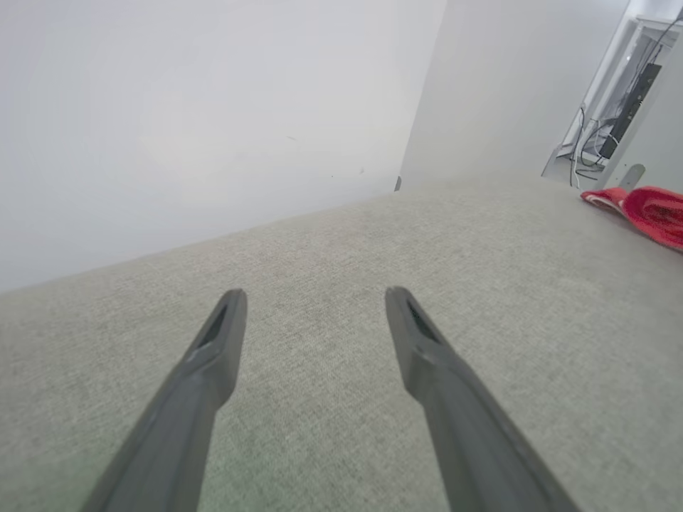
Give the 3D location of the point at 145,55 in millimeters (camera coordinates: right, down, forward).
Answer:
(-158, -162, 259)

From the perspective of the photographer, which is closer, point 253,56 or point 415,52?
point 253,56

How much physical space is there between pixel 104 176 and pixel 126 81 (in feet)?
0.272

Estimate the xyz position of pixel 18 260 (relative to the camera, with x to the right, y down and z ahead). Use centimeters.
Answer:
(-27.5, 0.4, 26.9)

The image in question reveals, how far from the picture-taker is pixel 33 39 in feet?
0.686

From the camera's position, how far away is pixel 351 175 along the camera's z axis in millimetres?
483

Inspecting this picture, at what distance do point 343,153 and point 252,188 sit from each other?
0.447 feet

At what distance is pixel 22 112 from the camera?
8.85 inches

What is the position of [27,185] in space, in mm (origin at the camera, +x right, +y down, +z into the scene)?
(-249, -56, 248)

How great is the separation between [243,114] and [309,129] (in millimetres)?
86

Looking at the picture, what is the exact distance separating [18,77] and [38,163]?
6.3 centimetres

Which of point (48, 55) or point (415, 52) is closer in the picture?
point (48, 55)

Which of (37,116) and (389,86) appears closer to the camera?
(37,116)

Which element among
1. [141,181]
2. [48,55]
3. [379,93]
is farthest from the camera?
[379,93]

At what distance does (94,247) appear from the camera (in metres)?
0.305

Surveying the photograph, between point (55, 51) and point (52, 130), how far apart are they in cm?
5.7

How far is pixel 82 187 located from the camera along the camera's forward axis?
275 millimetres

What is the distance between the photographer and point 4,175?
23.6 cm

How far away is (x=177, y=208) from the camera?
0.341 metres

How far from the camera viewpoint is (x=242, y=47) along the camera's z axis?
0.305m

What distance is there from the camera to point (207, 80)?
0.982 feet

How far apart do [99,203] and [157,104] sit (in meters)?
0.102

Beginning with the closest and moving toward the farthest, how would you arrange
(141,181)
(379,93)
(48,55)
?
(48,55) < (141,181) < (379,93)
